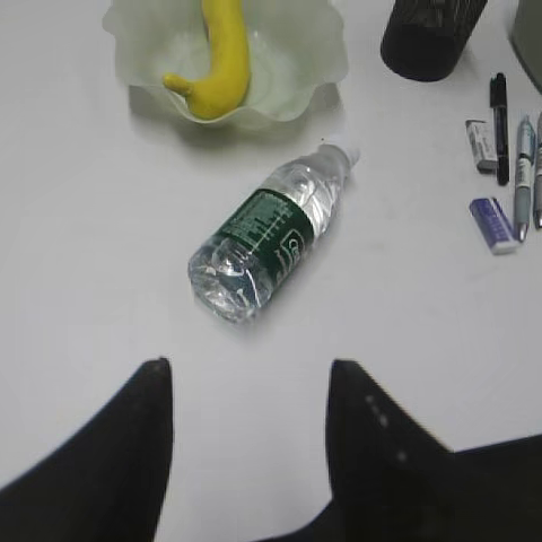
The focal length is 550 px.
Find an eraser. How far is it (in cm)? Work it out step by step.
Position in the image: (487, 211)
Endpoints: (480, 199), (508, 252)
Span in pixels = sqrt((508 - 480)^2 + (252 - 199)^2) = 60 px
Actual span: about 4.9 cm
Depth = focal length * actual span / span in pixels = 550 * 4.9 / 60 = 44.9 cm
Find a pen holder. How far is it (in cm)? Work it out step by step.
Position in the image: (426, 34)
Endpoints: (382, 40), (466, 40)
Span in pixels = 466 - 382 = 84 px
Actual span: about 7.9 cm
Depth = focal length * actual span / span in pixels = 550 * 7.9 / 84 = 51.7 cm
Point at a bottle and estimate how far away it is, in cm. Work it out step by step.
Position in the image: (245, 260)
Endpoints: (249, 196), (306, 251)
Span in pixels = sqrt((306 - 249)^2 + (251 - 196)^2) = 79 px
Actual span: about 5.6 cm
Depth = focal length * actual span / span in pixels = 550 * 5.6 / 79 = 39.0 cm
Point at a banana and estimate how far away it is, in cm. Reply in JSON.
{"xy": [216, 95], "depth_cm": 45.2}
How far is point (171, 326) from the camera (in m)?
0.391
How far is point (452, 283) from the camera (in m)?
0.427
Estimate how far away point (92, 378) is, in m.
0.367
